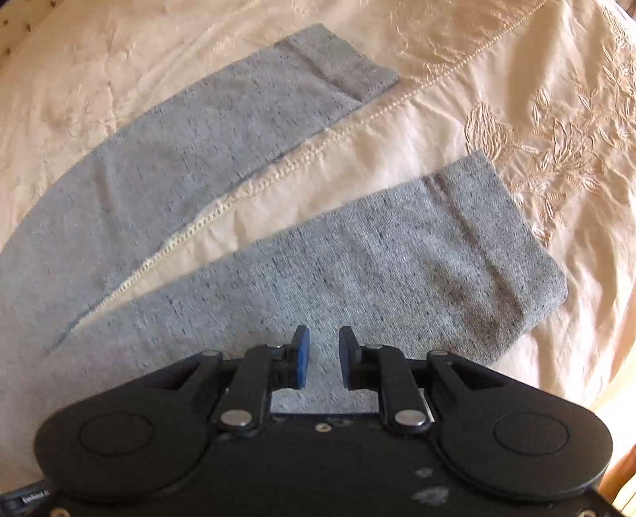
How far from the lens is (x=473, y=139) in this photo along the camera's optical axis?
0.647 feet

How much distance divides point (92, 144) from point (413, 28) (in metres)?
0.374

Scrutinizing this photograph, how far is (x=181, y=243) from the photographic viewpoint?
0.194 metres

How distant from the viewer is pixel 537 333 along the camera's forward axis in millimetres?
170

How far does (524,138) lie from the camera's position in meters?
0.191

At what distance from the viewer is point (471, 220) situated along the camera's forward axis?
182 millimetres

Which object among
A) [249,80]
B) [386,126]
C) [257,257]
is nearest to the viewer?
[257,257]

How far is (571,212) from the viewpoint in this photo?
0.584 ft

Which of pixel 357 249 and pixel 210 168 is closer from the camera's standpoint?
pixel 357 249

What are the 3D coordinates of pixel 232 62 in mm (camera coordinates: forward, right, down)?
(252, -98, -205)

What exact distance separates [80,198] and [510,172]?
1.267 ft

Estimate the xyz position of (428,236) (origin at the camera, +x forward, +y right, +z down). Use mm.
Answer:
(181, 64, -15)

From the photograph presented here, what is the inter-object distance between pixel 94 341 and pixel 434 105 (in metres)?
0.310

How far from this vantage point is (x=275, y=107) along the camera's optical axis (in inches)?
8.99

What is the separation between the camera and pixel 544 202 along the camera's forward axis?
18.3cm

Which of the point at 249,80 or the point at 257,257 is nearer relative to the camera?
the point at 257,257

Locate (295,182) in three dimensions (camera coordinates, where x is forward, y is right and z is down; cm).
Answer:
(20.2, -2.2, -5.3)

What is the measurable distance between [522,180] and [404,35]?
0.196 metres

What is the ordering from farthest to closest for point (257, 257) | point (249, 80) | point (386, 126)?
point (249, 80), point (386, 126), point (257, 257)

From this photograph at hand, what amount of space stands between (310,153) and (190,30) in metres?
0.290

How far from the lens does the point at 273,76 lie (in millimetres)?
241

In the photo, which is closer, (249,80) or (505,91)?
(505,91)

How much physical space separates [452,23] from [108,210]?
392mm
